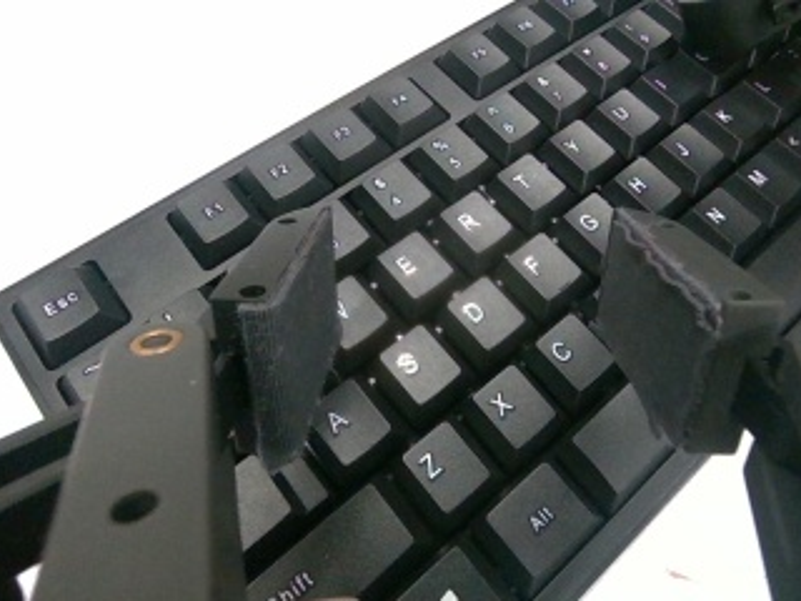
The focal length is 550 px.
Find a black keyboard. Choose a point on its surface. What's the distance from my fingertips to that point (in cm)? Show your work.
Where the fingertips would meet: at (457, 276), depth ~ 10.8 cm
Black keyboard: at (486, 472), depth ~ 10.8 cm
Ahead = object depth - fingertip depth = 10.8 - 10.8 = 0.0 cm
Right of the fingertips ~ 0.6 cm
Down from the fingertips ~ 3.9 cm
Total distance = sqrt(ahead**2 + right**2 + down**2) = sqrt(0.0**2 + 0.6**2 + 3.9**2) = 3.9 cm
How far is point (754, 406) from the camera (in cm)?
6.8
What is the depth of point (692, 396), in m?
0.072
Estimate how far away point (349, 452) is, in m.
0.107
